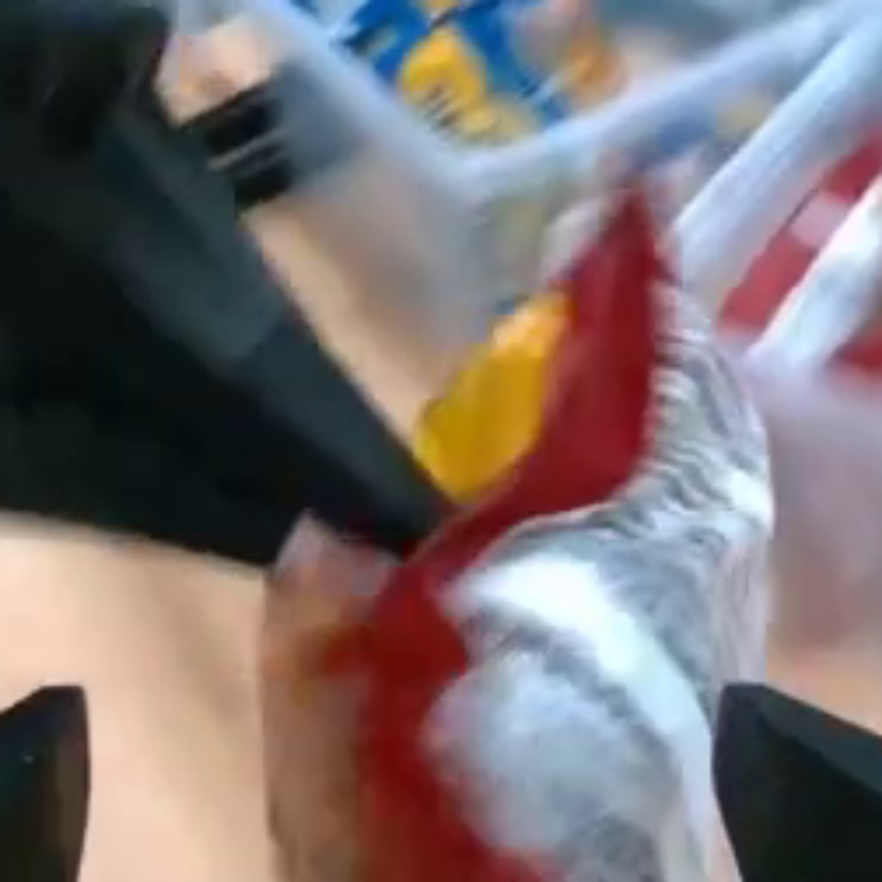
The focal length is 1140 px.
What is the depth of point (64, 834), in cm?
9.6
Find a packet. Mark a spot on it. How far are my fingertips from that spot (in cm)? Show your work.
Where the fingertips would meet: pixel (423, 729), depth ≈ 10.9 cm
Packet: pixel (502, 670), depth ≈ 11.2 cm
Forward = object depth − fingertip depth = 11.2 − 10.9 = 0.3 cm
Right of the fingertips ≈ 0.8 cm
Down from the fingertips ≈ -0.5 cm
Distance = √(forward² + right² + down²) = √(0.3² + 0.8² + (-0.5)²) = 1.0 cm
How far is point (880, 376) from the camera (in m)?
0.328
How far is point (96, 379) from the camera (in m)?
0.130
